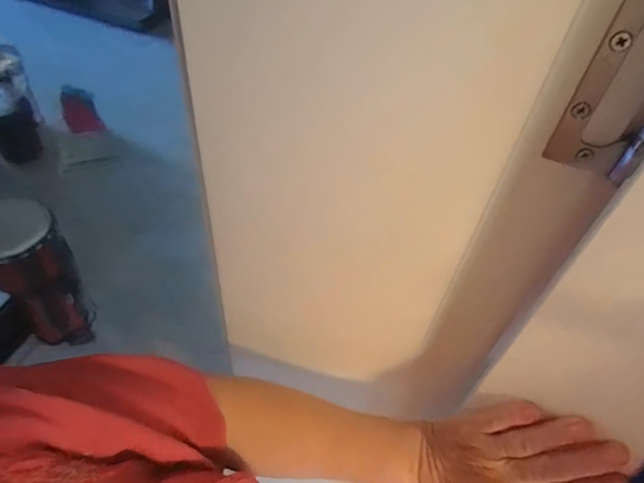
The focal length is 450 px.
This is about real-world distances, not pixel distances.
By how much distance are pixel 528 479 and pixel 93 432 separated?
0.290m

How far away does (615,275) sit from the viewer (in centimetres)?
21.9

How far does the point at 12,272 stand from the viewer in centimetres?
135.4

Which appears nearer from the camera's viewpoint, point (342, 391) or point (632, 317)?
point (632, 317)

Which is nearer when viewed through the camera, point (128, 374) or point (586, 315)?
point (586, 315)

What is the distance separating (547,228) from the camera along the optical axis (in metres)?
0.282

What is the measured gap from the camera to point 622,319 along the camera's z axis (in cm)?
23.1

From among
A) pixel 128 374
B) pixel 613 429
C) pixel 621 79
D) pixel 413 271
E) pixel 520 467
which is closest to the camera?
pixel 621 79

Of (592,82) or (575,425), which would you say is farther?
(575,425)

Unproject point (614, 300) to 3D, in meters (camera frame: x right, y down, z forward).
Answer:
(0.153, 0.031, 0.227)

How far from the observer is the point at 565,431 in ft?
0.963

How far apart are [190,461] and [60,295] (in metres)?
1.323

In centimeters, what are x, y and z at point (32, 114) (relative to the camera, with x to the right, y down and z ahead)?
(-148.3, -64.9, 237.0)

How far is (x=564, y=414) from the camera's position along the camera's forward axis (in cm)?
29.3

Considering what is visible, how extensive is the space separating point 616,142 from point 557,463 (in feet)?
0.702

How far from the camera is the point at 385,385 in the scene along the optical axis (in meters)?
0.490

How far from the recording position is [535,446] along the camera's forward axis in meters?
0.307

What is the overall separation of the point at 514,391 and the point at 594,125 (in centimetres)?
19.0

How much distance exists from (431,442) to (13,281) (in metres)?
1.418

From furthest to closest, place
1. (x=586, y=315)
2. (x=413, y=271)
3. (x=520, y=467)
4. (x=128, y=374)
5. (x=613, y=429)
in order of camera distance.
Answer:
(x=413, y=271) → (x=128, y=374) → (x=520, y=467) → (x=613, y=429) → (x=586, y=315)

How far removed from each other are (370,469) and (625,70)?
1.165ft

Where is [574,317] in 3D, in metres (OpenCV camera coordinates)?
(0.144, 0.043, 0.249)

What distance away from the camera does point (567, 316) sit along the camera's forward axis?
252 millimetres
